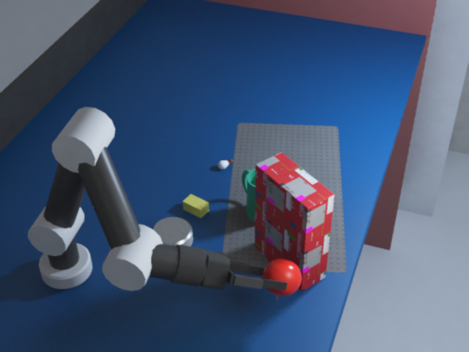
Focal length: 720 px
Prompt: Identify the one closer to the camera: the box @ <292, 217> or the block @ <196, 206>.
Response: The box.

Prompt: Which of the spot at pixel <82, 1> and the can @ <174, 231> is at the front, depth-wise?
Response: The can @ <174, 231>.

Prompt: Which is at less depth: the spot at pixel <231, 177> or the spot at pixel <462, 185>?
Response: The spot at pixel <231, 177>.

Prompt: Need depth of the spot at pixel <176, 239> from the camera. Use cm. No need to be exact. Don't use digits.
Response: One hundred forty-six centimetres.

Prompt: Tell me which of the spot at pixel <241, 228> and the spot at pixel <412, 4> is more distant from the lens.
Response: The spot at pixel <412, 4>.

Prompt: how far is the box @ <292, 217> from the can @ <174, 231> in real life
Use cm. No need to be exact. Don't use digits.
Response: Twenty-nine centimetres.

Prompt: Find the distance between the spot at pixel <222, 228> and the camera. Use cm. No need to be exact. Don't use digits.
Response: One hundred fifty-three centimetres.

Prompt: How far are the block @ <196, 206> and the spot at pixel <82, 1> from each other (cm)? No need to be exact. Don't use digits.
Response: Three hundred twelve centimetres.

